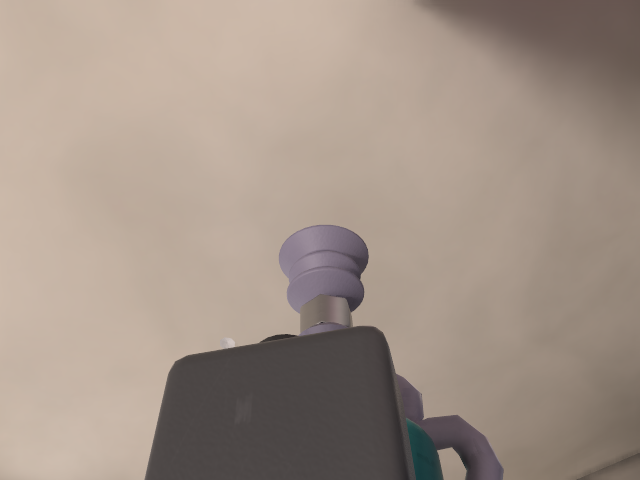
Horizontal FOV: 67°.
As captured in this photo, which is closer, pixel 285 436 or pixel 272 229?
pixel 285 436

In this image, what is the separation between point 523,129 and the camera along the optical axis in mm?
1087

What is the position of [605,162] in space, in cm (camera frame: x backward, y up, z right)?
(-118.4, 18.8, 69.3)

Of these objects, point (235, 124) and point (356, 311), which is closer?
point (235, 124)

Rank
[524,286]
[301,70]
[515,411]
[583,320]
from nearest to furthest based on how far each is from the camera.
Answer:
1. [301,70]
2. [524,286]
3. [583,320]
4. [515,411]

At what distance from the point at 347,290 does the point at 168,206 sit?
35.01 inches

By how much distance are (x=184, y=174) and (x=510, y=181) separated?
73.2cm

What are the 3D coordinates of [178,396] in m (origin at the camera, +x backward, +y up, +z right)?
(-0.065, -0.021, -0.019)

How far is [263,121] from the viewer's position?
0.933 metres

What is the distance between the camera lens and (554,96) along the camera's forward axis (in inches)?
42.21

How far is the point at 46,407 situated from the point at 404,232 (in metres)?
0.884

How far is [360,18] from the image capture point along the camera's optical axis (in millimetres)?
900

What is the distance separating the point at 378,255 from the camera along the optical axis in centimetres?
112.7

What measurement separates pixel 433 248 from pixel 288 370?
3.705ft

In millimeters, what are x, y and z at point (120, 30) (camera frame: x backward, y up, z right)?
(-811, 348, -332)

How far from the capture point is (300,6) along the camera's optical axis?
866 millimetres

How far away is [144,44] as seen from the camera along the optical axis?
82.8 centimetres

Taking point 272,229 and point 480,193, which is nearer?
point 272,229

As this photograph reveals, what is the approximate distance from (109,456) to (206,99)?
0.877 m

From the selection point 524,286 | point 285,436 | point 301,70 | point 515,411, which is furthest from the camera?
point 515,411

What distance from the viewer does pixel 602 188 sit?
121.5 cm

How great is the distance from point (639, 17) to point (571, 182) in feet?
1.221

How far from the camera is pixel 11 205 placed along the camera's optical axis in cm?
88.0
